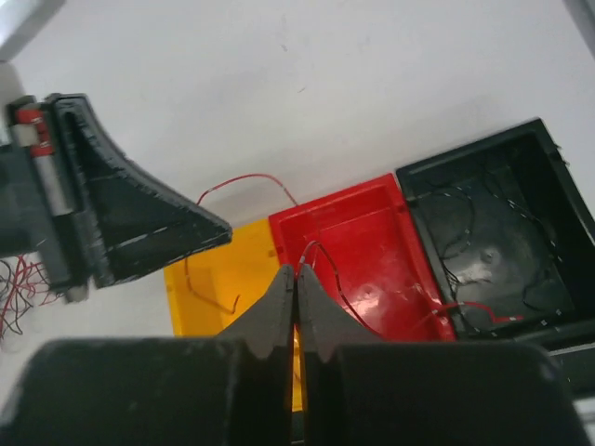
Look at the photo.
Pixel 160,157 or pixel 499,17: which one is nearer the camera?
Answer:
pixel 499,17
How far is it from pixel 160,157 over to pixel 486,279?
Answer:
~415 millimeters
depth check: pixel 472,196 vs pixel 151,146, which is farther
Answer:
pixel 151,146
Please verify whether the lens is less than 300 millimeters from pixel 40,23. (Y/N)
Answer:
N
How far into the scene is pixel 249,297, counting from the camera?
Answer:
~405 millimeters
From the camera, how far is pixel 486,279?
Answer:
~338 millimeters
